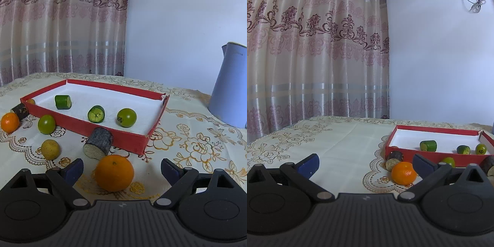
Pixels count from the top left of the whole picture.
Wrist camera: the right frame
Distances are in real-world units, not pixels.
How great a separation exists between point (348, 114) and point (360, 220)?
998 mm

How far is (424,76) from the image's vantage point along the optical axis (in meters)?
1.13

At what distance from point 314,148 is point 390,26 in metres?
1.38

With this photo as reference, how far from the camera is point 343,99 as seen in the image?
99.5 centimetres

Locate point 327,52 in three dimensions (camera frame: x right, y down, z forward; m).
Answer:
(-0.274, -0.461, 0.802)

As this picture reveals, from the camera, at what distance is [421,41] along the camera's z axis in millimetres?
1056

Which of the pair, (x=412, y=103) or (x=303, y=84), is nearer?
(x=303, y=84)

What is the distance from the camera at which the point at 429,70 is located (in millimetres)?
1092

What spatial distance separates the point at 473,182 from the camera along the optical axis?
5.9cm

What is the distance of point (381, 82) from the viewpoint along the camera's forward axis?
1.33m

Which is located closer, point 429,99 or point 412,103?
point 429,99

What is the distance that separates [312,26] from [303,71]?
322 mm

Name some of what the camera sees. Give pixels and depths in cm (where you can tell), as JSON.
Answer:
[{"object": "cream embroidered cloth", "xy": [339, 144], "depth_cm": 39.0}, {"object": "orange", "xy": [403, 173], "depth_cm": 22.0}, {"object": "red tray", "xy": [431, 156]}, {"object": "patterned curtain", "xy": [294, 66], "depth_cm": 67.8}]

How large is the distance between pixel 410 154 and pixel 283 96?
68.8 centimetres

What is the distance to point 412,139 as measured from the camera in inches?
16.90

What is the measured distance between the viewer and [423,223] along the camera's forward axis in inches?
1.65

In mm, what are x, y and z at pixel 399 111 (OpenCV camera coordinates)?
(277, -118, 1353)

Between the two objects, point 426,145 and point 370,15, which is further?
point 370,15
